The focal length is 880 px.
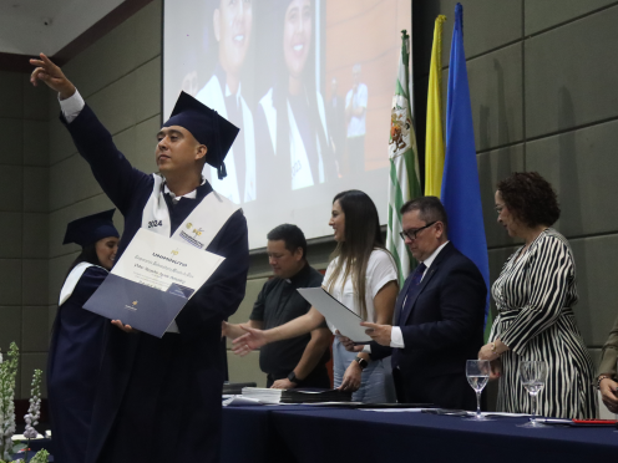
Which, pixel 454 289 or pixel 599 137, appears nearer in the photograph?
pixel 454 289

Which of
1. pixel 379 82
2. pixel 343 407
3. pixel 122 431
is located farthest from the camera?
pixel 379 82

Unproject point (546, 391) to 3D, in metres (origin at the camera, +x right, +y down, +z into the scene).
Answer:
(0.73, 0.50, 2.73)

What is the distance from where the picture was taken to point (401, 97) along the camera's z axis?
4.07m

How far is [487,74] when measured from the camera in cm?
407

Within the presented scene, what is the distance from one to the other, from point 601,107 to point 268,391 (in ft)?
5.67

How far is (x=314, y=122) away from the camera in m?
5.07

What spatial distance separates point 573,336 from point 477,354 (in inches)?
12.5

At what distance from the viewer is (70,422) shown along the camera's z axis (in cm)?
333

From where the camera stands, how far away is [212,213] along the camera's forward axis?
7.45 feet

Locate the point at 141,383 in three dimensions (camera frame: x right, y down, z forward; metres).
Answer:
(-0.41, 0.37, 2.13)

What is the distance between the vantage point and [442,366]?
283cm

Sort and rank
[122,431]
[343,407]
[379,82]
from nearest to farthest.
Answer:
[122,431] → [343,407] → [379,82]

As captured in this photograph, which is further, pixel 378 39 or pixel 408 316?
pixel 378 39

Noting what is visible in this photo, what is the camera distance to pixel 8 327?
8.97 metres

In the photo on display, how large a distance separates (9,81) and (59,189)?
129cm

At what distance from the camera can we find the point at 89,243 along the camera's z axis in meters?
3.77

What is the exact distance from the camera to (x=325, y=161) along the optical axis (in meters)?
4.95

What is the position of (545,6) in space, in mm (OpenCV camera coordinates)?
(1011, -963, 3773)

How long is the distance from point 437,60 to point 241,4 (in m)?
2.29

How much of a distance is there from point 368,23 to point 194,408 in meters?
2.95

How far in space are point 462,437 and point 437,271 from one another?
3.62ft

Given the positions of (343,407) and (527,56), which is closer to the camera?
(343,407)
